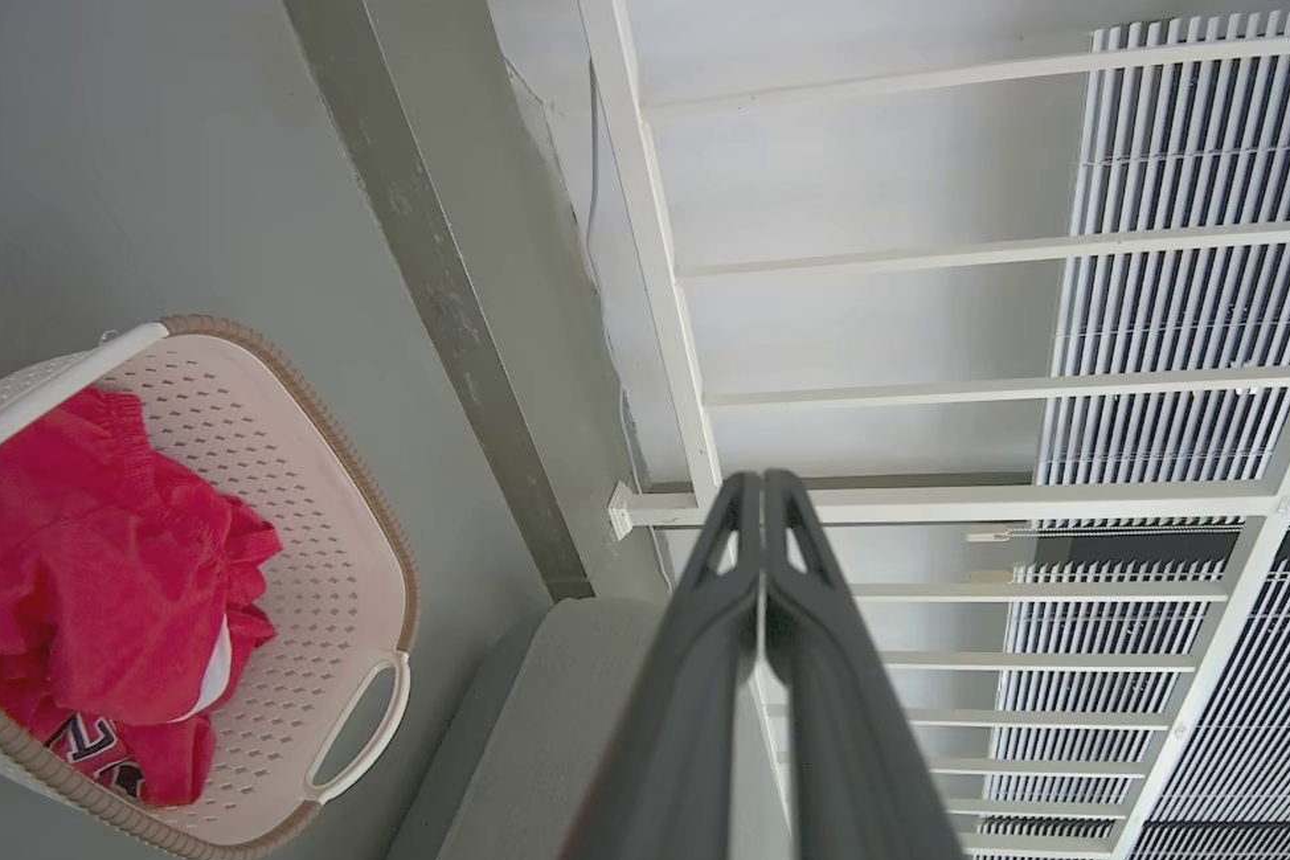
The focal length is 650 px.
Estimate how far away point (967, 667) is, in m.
1.195
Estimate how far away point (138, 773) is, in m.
0.374
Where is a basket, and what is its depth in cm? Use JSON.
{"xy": [236, 414], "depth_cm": 41.1}
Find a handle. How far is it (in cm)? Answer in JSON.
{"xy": [318, 791], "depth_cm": 40.2}
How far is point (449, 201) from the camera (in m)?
0.662
